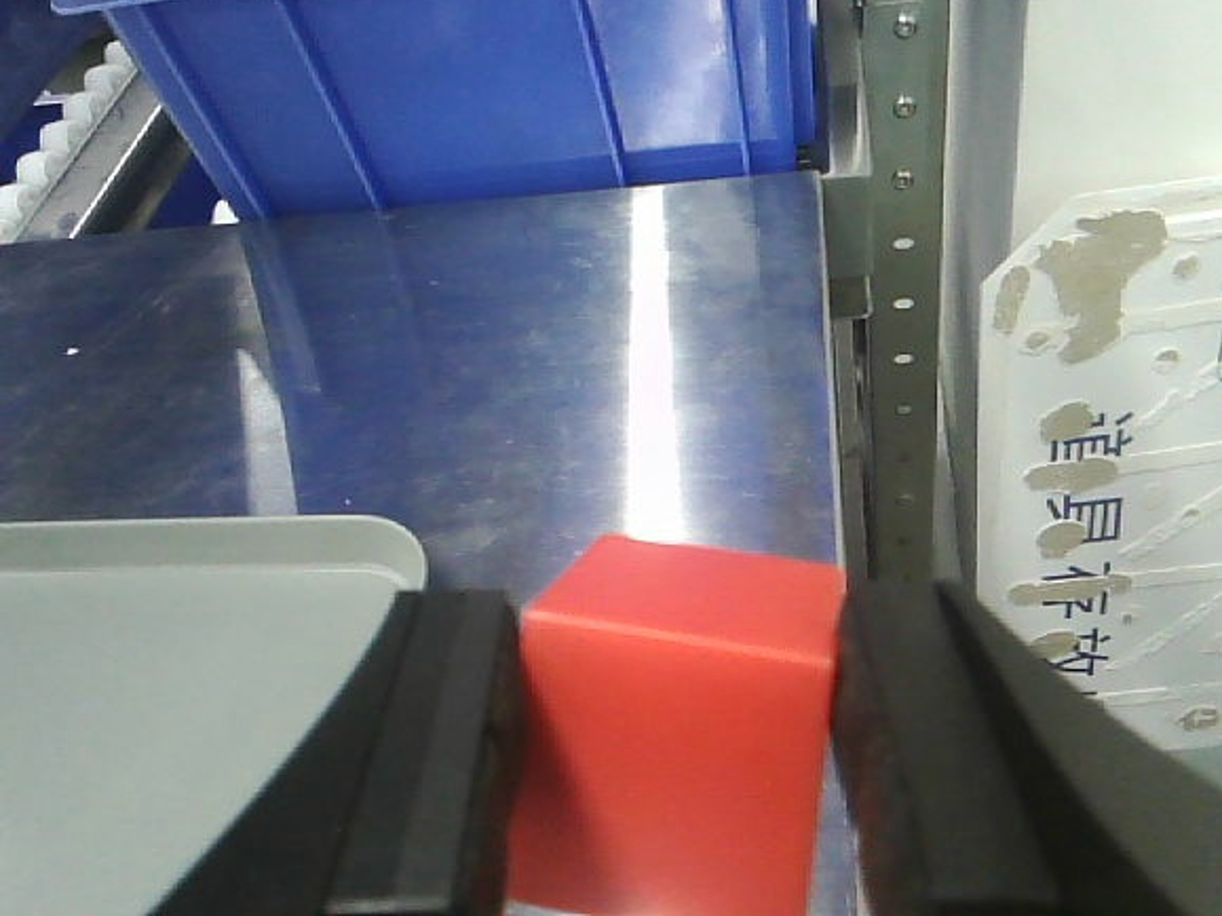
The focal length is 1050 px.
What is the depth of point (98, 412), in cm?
44.8
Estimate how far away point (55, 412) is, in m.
0.45
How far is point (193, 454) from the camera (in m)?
0.42
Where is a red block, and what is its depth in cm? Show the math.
Location: (678, 661)
Opposite edges: (531, 717), (824, 749)
Size in the image = √((824 - 531)² + (749 - 717)²) = 295 px
True size ≈ 3.0 cm
Depth = focal length · true size / size in the image = 1050 · 3.0 / 295 = 10.7 cm
